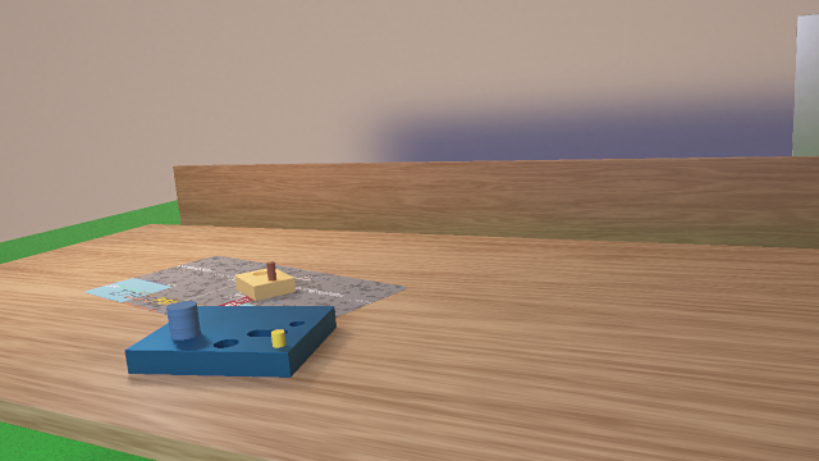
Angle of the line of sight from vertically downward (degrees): 78
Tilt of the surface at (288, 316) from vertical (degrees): 88
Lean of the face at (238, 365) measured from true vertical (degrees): 0
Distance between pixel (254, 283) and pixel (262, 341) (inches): 10.7
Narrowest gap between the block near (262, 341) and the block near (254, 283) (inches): 4.2
